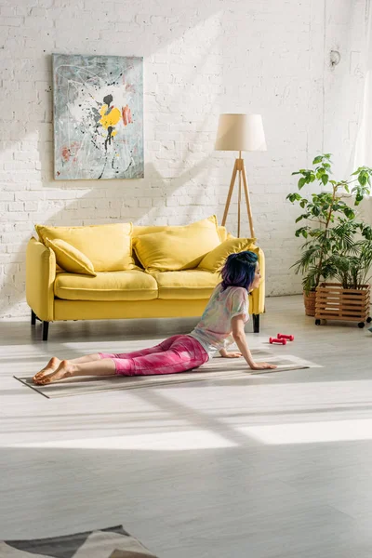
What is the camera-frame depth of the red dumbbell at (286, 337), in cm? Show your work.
Opposite edges: (276, 336), (294, 338)
True span across the line of sight ≈ 13.4 cm
Apparent span = √((294 - 276)² + (338 - 336)²) = 18 px
Focal length ≈ 890 px
Distance from the camera = focal length × true span / apparent span = 890 × 13.4 / 18 = 662.6 cm
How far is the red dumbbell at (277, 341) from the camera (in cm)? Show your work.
Opposite edges: (268, 340), (286, 342)
True span across the line of sight ≈ 13.5 cm
Apparent span = √((286 - 268)² + (342 - 340)²) = 18 px
Distance from the camera = focal length × true span / apparent span = 890 × 13.5 / 18 = 667.5 cm
